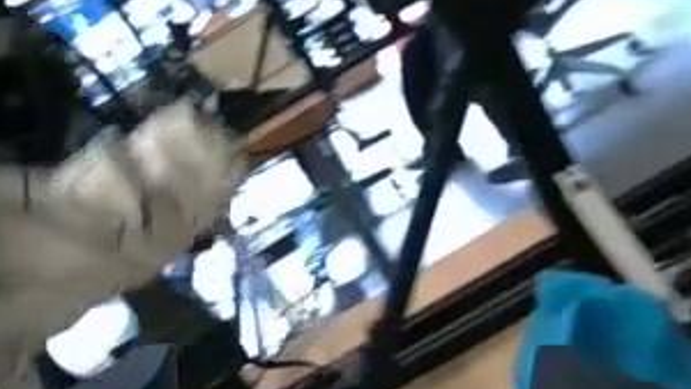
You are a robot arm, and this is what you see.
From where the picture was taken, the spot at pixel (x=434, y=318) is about 70.1cm away.
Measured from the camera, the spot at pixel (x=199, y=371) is 64.4cm away.
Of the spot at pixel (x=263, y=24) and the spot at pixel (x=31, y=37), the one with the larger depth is the spot at pixel (x=263, y=24).
